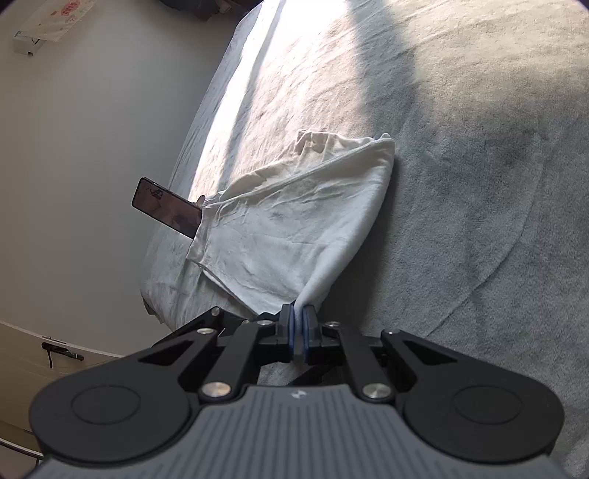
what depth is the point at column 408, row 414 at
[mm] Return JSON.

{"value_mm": 47}

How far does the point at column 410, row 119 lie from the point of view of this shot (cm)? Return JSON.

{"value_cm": 17.6}

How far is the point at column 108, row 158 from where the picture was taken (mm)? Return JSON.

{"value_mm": 1421}

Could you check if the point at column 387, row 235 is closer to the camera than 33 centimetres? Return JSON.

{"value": true}

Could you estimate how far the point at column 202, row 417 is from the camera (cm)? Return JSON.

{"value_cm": 4.8}

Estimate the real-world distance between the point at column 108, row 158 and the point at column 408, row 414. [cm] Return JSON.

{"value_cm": 196.1}

